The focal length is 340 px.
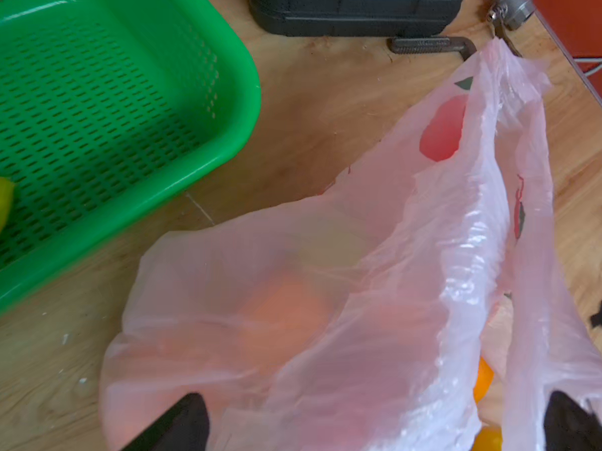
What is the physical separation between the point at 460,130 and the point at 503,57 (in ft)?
0.179

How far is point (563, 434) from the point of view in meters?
0.074

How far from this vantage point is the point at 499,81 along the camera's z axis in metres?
0.174

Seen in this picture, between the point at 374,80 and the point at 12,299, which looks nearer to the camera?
the point at 12,299

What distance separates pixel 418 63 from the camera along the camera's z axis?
15.78 inches

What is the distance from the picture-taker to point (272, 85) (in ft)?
1.206

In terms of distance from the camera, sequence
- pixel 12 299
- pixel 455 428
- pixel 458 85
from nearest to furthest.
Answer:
pixel 455 428 < pixel 458 85 < pixel 12 299

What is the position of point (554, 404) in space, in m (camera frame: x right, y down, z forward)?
(0.068, 0.045, 0.079)

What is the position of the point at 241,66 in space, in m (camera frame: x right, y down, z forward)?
(-0.040, -0.107, 0.255)

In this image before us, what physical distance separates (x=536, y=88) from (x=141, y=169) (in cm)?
31.4

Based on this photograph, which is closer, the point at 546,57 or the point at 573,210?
the point at 573,210

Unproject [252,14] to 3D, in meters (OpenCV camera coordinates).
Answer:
(-0.049, -0.216, 0.385)

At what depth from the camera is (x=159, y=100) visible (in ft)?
1.118

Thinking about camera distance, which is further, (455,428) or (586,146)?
(586,146)

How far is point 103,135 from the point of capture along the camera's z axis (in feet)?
1.073

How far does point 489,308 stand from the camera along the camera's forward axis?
136mm

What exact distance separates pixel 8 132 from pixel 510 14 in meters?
0.562

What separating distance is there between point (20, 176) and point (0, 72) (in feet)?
0.285

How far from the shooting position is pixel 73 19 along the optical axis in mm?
350

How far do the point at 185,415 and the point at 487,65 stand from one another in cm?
20.4

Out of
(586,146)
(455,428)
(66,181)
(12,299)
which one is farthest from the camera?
(586,146)

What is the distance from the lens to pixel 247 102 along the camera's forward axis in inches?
9.82

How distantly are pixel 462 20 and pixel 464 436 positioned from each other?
489mm
